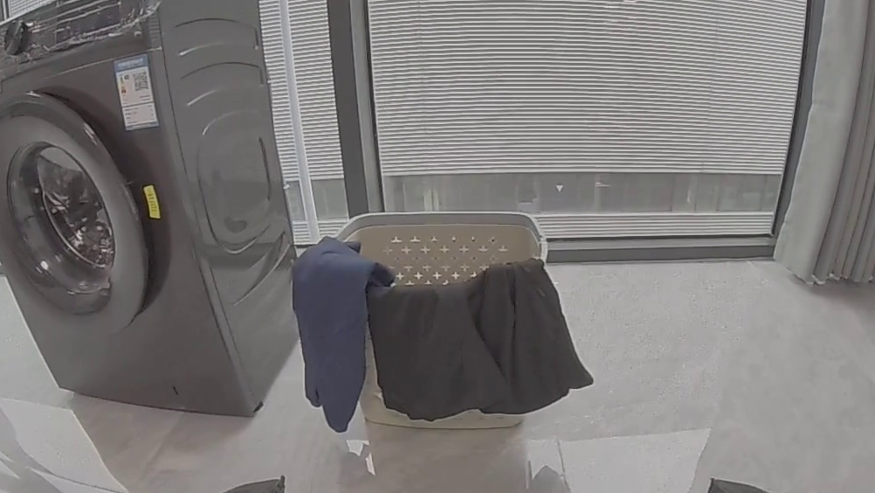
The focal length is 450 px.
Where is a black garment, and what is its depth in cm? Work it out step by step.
Location: (486, 343)
Opposite edges: (375, 366), (567, 327)
Size in the image = √((567 − 375)² + (366 − 327)²) = 196 px
True size ≈ 31.3 cm
Depth = focal length × true size / size in the image = 450 × 31.3 / 196 = 71.9 cm
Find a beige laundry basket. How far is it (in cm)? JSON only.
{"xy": [423, 246], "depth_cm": 93.1}
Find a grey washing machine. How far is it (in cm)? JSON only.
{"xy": [113, 115], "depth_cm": 57.0}
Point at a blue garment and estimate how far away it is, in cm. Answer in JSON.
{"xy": [329, 279], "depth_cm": 66.2}
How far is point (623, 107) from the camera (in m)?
1.360
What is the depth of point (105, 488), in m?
0.647
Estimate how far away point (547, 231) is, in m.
1.532
